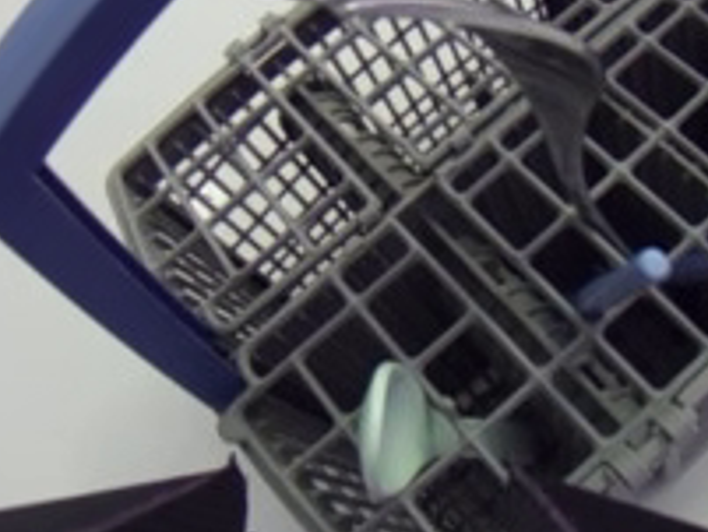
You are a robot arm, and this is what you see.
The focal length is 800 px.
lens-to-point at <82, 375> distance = 34.9 centimetres
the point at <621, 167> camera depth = 16.3 centimetres
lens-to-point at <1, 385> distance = 36.7 centimetres
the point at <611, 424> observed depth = 14.7 centimetres
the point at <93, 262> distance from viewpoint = 12.0 centimetres
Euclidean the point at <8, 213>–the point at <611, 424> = 11.3 centimetres
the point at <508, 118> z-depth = 17.5 centimetres
